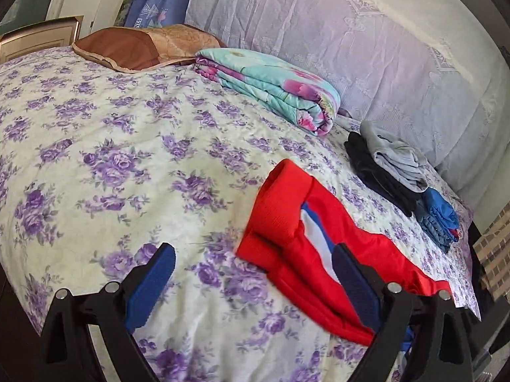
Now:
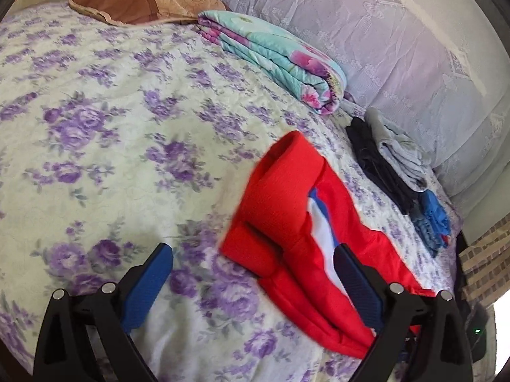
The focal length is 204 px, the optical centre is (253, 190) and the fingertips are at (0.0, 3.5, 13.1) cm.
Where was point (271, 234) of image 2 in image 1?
[272, 238]
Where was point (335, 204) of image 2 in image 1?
[326, 213]
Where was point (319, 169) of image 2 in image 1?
[308, 187]
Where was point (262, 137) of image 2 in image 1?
[263, 165]
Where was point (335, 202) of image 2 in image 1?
[326, 211]
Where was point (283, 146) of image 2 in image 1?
[277, 172]
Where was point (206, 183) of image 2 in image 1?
[221, 206]
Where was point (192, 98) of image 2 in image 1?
[201, 138]
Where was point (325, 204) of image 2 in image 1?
[316, 214]
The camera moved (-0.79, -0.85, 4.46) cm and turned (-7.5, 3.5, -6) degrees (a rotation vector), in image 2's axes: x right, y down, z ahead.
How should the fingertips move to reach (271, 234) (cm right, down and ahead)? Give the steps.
Match in image 1: (272, 238)
Lens distortion: small
Without the rotation = (272, 238) rotated by (7.5, -3.5, 6) degrees = (256, 211)
Disparity in y = 211 − 234 = -23 px
Pixels from centre = 211 − 190 = 21 px
Depth = (focal length × move down − pixels from centre × move ahead) ÷ disparity = (204 × (-0.85) − 21 × 4.46) ÷ (-23) = (-173.4 − 93.66) ÷ (-23) = -267.06 ÷ (-23) = 11.6 cm
Right of the camera = (x − centre x) × depth ÷ focal length = (271 − 253) × 11.6 ÷ 204 = 1.0 cm
Down from the camera = (y − centre y) × depth ÷ focal length = (234 − 190) × 11.6 ÷ 204 = 2.5 cm
Offset = (right, down, depth) − fingertips = (1.0, 2.5, 11.6) − (0.0, 3.5, 13.1) = (1.0, -1.0, -1.5) cm
Is that point where the fingertips would close? maybe
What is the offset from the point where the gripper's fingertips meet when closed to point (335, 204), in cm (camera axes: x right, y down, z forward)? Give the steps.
Match in image 1: (326, 213)
Lens distortion: small
Without the rotation = (326, 213) rotated by (7.5, -3.5, 6) degrees = (310, 193)
Disparity in x = 310 − 335 = -25 px
Pixels from centre = 310 − 253 = 57 px
Depth = (focal length × move right − pixels from centre × move ahead) ÷ disparity = (204 × (-0.79) − 57 × 4.46) ÷ (-25) = (-161.16 − 254.22) ÷ (-25) = -415.38 ÷ (-25) = 16.6 cm
Right of the camera ≈ 7.1 cm
Down from the camera ≈ 1.2 cm
Offset = (right, down, depth) − fingertips = (7.1, 1.2, 16.6) − (0.0, 3.5, 13.1) = (7.1, -2.3, 3.5) cm
Is that point where the fingertips would close? no
